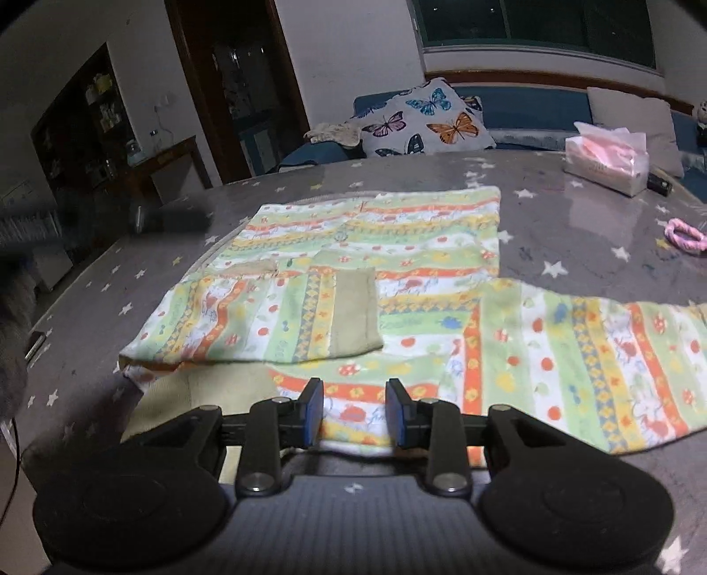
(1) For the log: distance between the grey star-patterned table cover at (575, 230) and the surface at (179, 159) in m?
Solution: Somewhere around 2.90 meters.
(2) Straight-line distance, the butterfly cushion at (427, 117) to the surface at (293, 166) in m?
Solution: Around 0.70 meters, point to point.
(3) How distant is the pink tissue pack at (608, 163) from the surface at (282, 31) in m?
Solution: Roughly 2.13 meters.
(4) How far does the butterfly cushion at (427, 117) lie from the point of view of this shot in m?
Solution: That's 1.38 meters.
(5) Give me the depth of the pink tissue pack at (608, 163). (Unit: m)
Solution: The depth is 0.32 meters.
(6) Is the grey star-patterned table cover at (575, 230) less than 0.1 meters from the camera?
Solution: No.
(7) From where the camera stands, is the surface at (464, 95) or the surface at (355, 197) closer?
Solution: The surface at (355, 197) is in front.
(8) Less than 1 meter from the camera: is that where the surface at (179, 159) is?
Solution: No.
